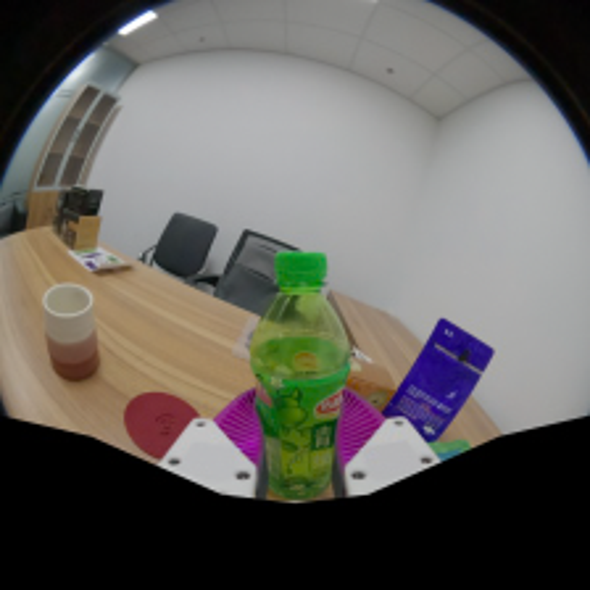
Query: I need to know which is nearer the camera, the table at [164, 338] or the surface at [151, 140]. Answer in JSON.
Result: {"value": "table at [164, 338]"}
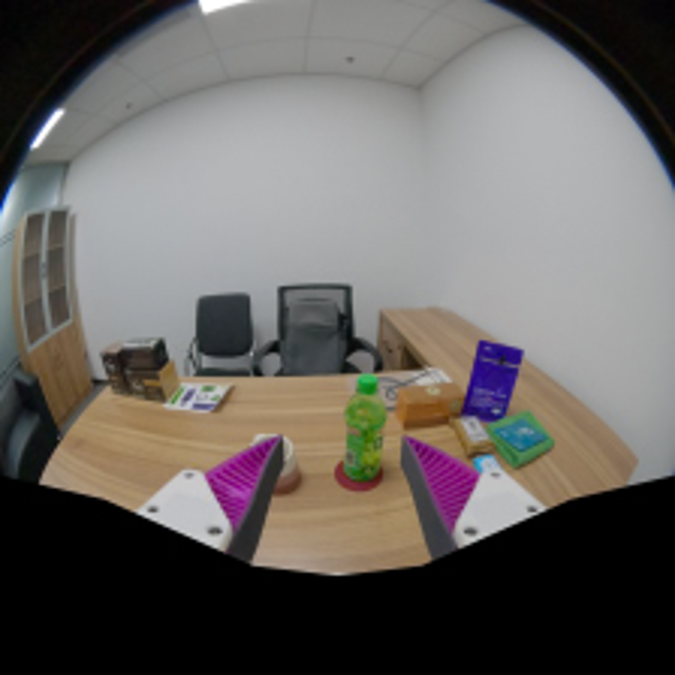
Query: I need to know which is nearer the camera, the purple box at [495, 378] or the yellow-green label at [366, 429]. Answer in JSON.
Result: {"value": "yellow-green label"}
